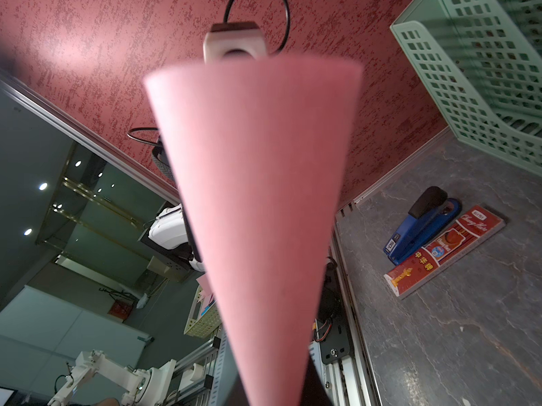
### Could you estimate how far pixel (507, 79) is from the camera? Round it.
roughly 38 centimeters

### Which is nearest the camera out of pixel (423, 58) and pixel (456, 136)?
pixel (423, 58)

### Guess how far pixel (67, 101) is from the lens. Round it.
roughly 61 centimeters

